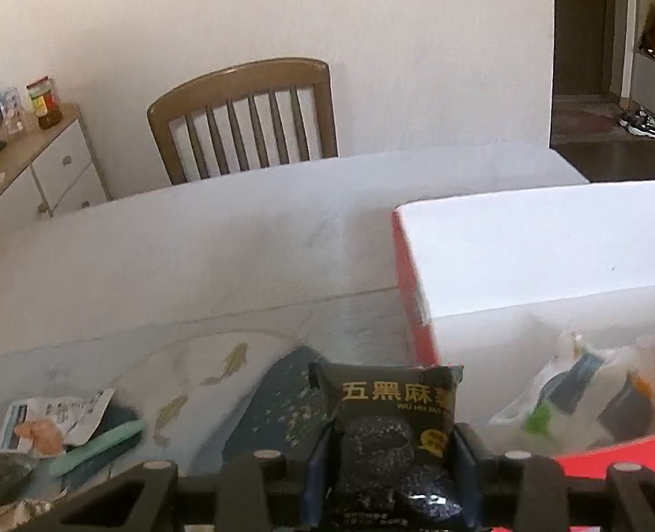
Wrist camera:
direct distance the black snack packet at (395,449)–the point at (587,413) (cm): 19.4
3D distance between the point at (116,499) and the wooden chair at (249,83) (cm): 121.3
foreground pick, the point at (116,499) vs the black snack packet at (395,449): point at (116,499)
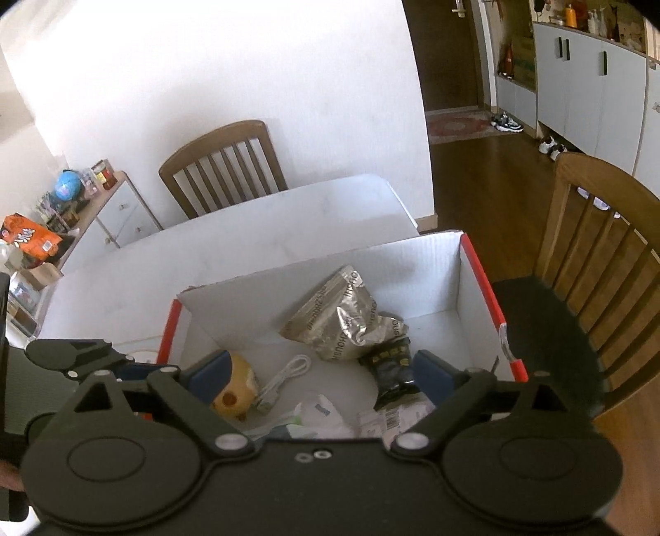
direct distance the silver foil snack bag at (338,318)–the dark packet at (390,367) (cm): 6.3
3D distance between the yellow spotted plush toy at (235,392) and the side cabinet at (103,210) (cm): 112.7
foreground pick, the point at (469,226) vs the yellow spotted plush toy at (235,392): yellow spotted plush toy at (235,392)
